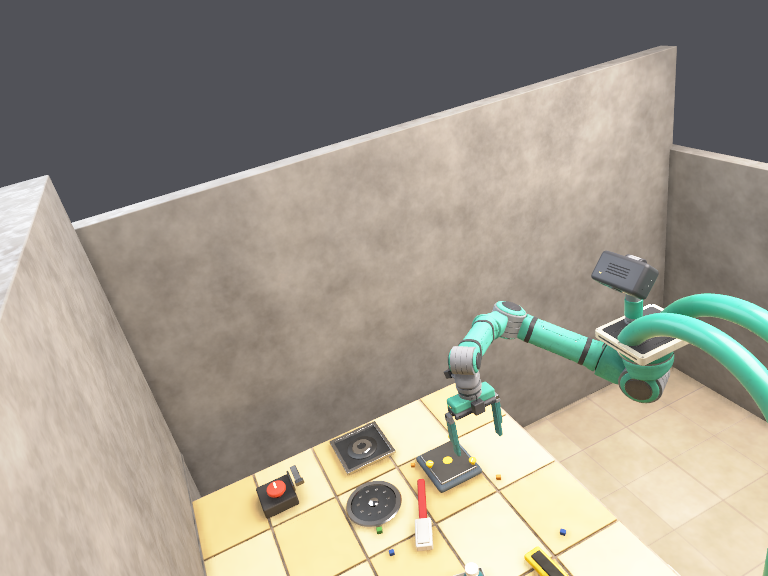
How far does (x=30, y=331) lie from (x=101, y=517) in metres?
0.377

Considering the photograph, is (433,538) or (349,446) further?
(349,446)

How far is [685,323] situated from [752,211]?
5.647 feet

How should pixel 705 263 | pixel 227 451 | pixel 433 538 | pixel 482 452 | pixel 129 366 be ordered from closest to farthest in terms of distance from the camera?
pixel 433 538
pixel 129 366
pixel 482 452
pixel 227 451
pixel 705 263

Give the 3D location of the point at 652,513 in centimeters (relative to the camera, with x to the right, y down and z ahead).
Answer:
(125.4, 105.3, 275.9)

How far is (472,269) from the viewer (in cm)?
281.8

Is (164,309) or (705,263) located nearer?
(164,309)

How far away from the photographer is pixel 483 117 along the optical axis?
2537mm

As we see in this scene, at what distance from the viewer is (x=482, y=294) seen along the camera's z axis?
2.901 metres

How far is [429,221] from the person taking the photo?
2.620 metres

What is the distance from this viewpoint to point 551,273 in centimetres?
303.6

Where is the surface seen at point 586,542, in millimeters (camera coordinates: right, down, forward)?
(628, 789, 1831)

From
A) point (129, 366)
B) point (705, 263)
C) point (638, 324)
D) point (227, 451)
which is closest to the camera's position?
point (638, 324)

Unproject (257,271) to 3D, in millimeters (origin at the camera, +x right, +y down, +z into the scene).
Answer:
(-509, -66, 2378)

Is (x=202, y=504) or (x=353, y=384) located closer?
(x=202, y=504)

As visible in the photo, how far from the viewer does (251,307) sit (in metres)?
2.425

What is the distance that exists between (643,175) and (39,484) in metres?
2.977

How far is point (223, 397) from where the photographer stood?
2.527 metres

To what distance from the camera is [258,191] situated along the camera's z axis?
225.8cm

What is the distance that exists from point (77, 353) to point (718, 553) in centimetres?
262.9

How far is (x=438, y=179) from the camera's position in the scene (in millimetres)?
2560

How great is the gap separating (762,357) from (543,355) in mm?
1067

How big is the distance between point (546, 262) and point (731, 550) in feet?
4.900
